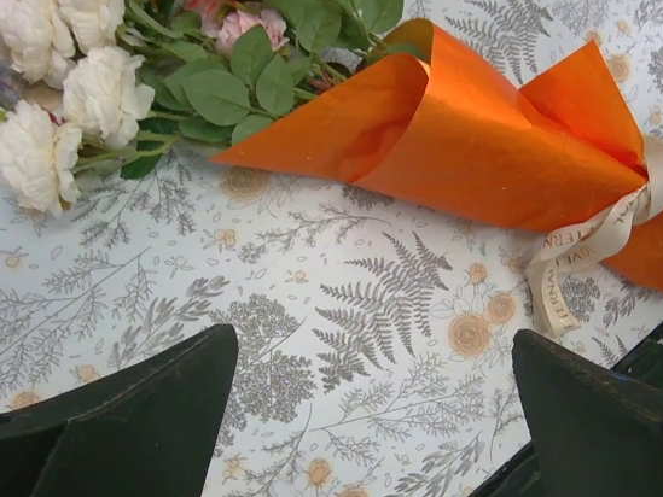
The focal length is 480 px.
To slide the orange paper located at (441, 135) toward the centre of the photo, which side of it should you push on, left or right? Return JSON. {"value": "right"}
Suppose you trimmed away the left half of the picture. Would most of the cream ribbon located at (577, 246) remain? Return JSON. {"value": "yes"}
